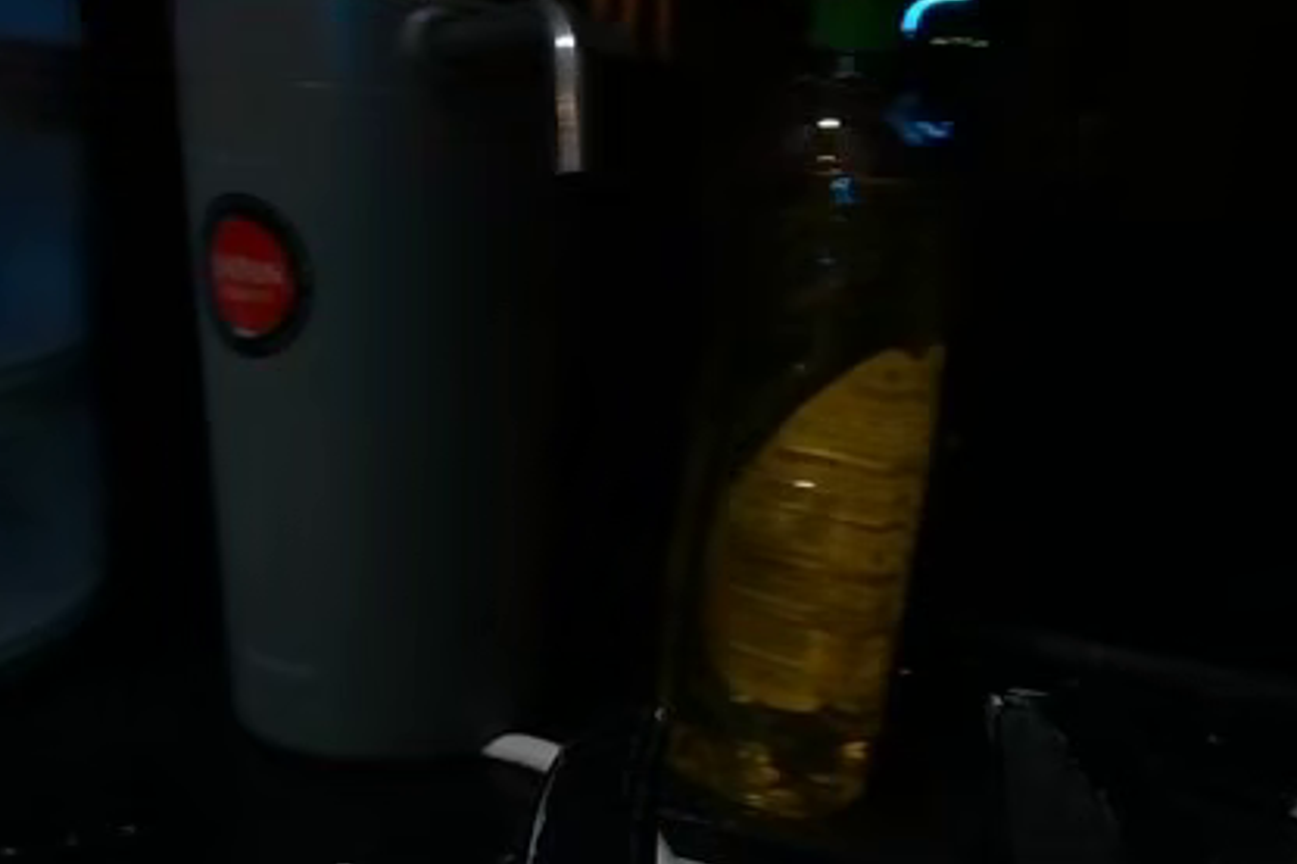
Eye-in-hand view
Input: so where's the grey canister relative to the camera? x, y, z please, in centimeters, axes x right, y down, z forward.
Output: (-10.0, -11.4, 35.8)
Input: What is the camera-relative position of the yellow bottle, in centimeters, with the axes x right, y down, z forward?
Output: (2.6, -2.1, 41.7)
